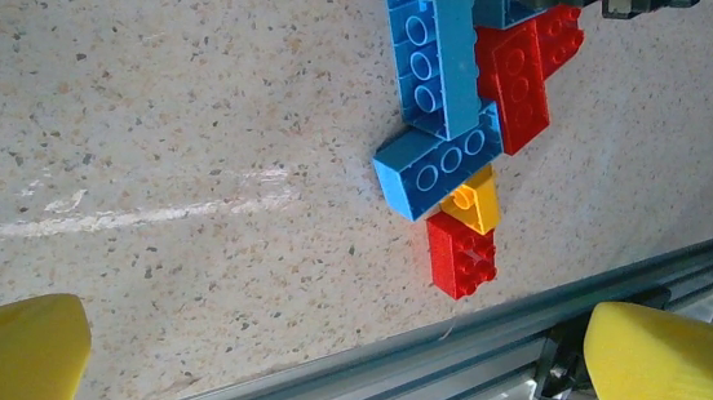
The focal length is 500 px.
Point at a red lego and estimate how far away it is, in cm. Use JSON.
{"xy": [461, 252], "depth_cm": 27.2}
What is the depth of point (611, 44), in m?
0.323
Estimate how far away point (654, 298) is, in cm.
49.1
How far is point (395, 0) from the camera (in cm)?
21.4
